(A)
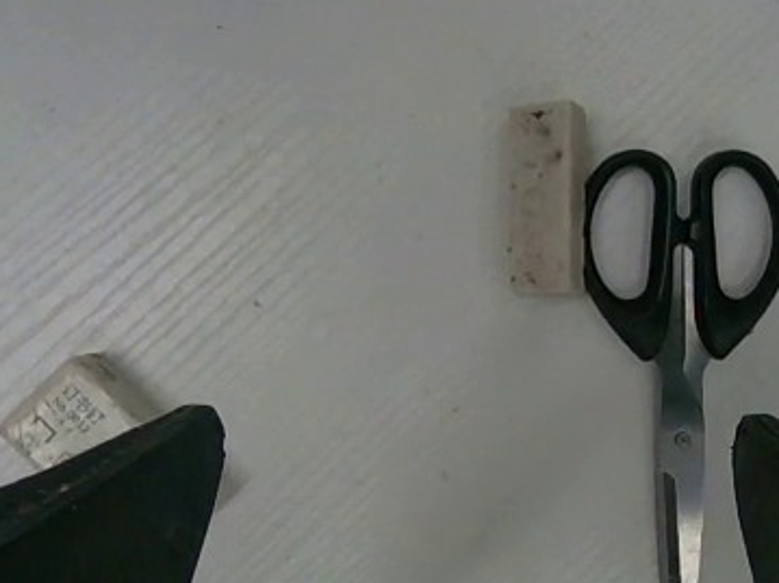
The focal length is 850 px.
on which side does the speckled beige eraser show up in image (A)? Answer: right
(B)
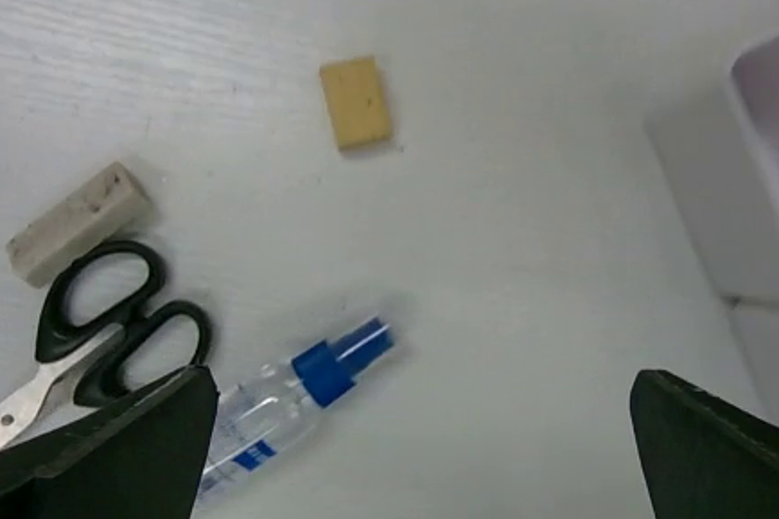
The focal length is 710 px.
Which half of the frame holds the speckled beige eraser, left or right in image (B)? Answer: left
